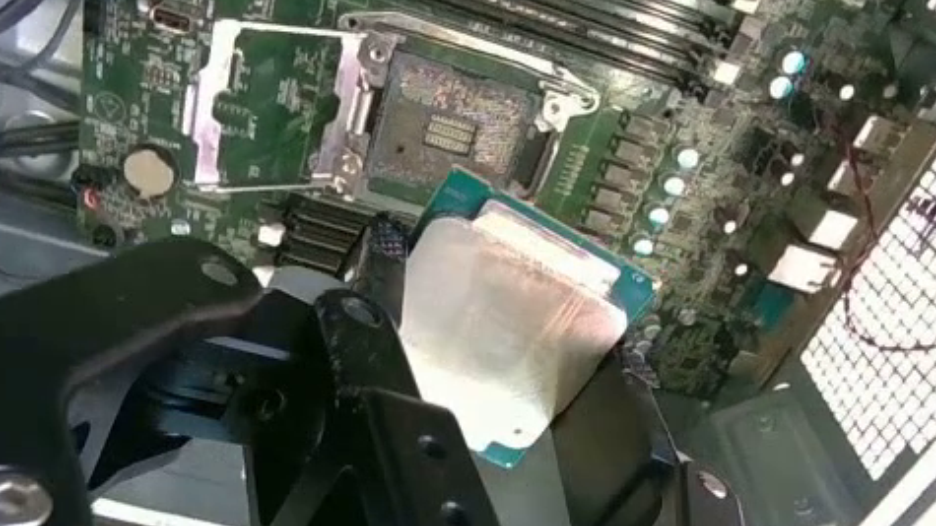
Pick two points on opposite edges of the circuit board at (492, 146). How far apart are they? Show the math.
True size ≈ 30.3 cm
Edges: (81, 146), (838, 146)
Apparent size = 838 − 81 = 757 px
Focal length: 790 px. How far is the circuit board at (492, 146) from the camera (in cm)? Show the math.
Depth = focal length × true size ÷ apparent size = 790 × 30.3 ÷ 757 = 31.6 cm
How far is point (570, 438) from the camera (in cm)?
14.9
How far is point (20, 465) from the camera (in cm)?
6.3
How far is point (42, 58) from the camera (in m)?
0.310
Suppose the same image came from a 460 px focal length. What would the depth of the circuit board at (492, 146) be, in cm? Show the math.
Depth = focal length × true size ÷ apparent size = 460 × 30.3 ÷ 757 = 18.4 cm
